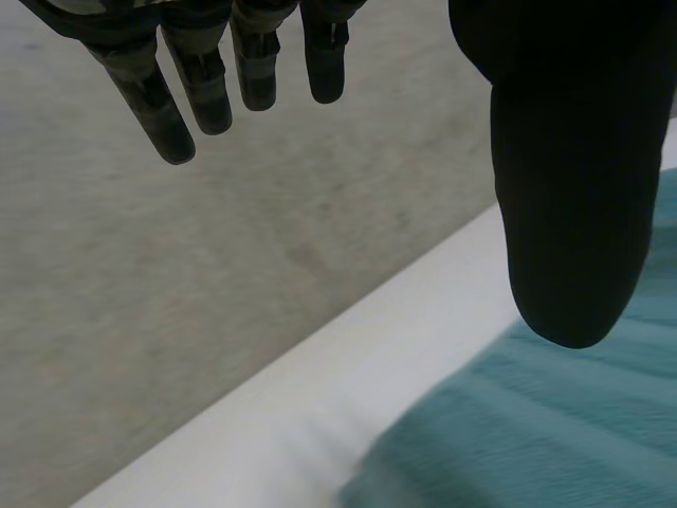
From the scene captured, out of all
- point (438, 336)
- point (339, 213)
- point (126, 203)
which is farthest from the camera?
point (339, 213)

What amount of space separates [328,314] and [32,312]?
0.37 metres

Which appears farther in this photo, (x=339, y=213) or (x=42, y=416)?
(x=339, y=213)

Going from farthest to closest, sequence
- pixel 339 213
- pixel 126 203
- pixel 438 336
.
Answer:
1. pixel 339 213
2. pixel 126 203
3. pixel 438 336

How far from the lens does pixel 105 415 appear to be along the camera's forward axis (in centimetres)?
50.3

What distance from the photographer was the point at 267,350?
0.59m

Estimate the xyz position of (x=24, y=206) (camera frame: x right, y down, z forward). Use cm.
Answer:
(-36.5, -5.9, 47.7)

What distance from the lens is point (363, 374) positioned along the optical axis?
43.9cm

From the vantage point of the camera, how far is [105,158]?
51.2 centimetres

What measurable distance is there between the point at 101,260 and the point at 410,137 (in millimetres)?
502

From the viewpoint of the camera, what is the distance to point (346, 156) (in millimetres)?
649

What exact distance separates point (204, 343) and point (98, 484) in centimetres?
20.2

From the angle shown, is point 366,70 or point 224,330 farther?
point 366,70

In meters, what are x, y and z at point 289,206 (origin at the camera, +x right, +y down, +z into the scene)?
(-0.073, -0.074, 0.608)

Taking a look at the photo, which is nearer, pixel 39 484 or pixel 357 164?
pixel 39 484

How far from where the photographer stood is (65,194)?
1.621 ft

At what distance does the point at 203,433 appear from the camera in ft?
1.62

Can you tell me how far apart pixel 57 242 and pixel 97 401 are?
197 mm

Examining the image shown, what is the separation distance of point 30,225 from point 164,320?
0.19 m

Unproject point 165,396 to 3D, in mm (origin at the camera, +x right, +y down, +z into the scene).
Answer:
(-224, 179, 531)

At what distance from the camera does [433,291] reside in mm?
542

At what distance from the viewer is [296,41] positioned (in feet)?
2.04

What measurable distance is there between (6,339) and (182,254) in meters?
0.21
